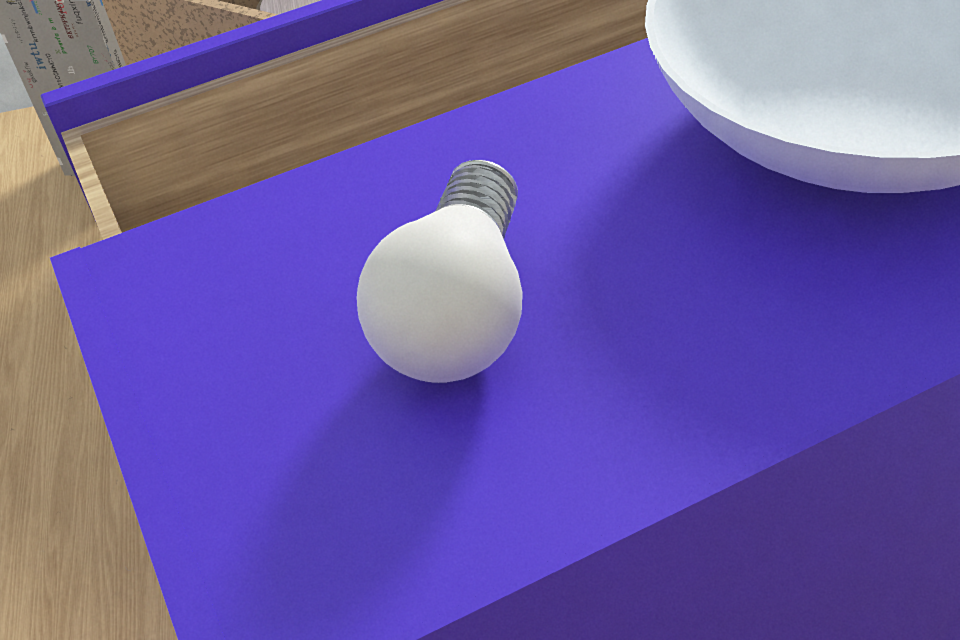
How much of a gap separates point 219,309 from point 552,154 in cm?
14.6

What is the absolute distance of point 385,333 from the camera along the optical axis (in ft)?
1.181

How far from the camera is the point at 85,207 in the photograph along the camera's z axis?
101.0 centimetres

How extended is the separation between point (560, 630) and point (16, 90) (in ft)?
4.479

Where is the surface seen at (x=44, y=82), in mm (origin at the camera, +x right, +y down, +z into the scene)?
(-362, -197, 968)

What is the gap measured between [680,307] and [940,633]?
23.1 cm

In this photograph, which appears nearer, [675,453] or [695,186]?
[675,453]

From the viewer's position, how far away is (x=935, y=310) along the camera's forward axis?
15.34 inches

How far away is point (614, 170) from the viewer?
458 millimetres

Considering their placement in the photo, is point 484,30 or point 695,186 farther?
point 484,30

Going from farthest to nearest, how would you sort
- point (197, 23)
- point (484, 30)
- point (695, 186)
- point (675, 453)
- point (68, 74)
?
1. point (68, 74)
2. point (197, 23)
3. point (484, 30)
4. point (695, 186)
5. point (675, 453)

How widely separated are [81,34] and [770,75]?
2.074ft

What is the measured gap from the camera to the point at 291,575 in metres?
0.343

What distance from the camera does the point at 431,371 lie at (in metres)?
0.364

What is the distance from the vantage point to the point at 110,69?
94.3 centimetres

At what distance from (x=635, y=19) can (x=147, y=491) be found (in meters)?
0.429

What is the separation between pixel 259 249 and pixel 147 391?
0.075 metres

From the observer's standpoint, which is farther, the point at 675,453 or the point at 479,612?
the point at 675,453

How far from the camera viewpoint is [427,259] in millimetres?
355

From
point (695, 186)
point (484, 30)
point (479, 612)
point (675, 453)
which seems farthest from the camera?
point (484, 30)

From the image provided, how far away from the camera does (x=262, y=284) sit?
1.417 feet

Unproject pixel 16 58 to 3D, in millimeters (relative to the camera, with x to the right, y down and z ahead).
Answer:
(-380, -214, 955)

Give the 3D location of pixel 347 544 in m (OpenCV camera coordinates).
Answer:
(-0.040, 0.067, 0.348)
